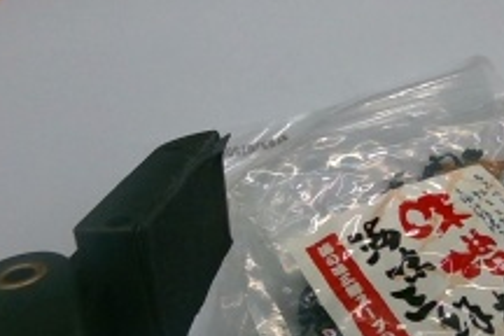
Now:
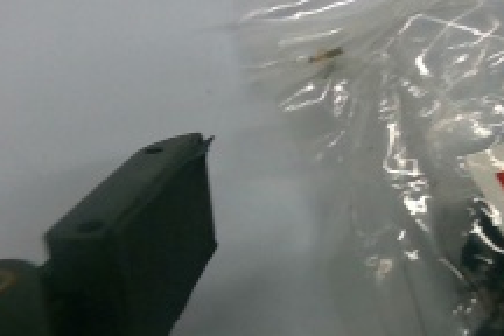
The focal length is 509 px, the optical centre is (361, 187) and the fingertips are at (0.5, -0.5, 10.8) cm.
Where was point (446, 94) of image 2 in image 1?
[271, 211]
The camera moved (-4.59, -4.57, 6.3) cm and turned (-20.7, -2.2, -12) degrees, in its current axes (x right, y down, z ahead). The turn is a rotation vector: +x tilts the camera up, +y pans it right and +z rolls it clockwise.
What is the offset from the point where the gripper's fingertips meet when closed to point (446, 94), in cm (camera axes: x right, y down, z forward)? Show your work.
Match in image 1: (271, 211)
Lens distortion: small
Corrected for the turn = (271, 211) rotated by (20.7, 2.2, 12) degrees = (303, 5)
Disparity in x = 303 - 446 = -143 px
Pixels from centre = 303 - 361 = -58 px
Depth = (focal length * move right - pixels from centre * move ahead) / disparity = (509 * (-4.59) - (-58) * 6.3) / (-143) = (-2336.31 - (-365.4)) / (-143) = -1970.91 / (-143) = 13.8 cm
Right of the camera = (x - centre x) * depth / focal length = (446 - 361) * 13.8 / 509 = 2.3 cm
Down from the camera = (y - centre y) * depth / focal length = (94 - 187) * 13.8 / 509 = -2.5 cm
From the fingertips = (right, down, depth) - fingertips = (2.3, -2.5, 13.8) - (0.5, -0.5, 10.8) = (1.8, -2.0, 3.0) cm
Is that point where the fingertips would close? no
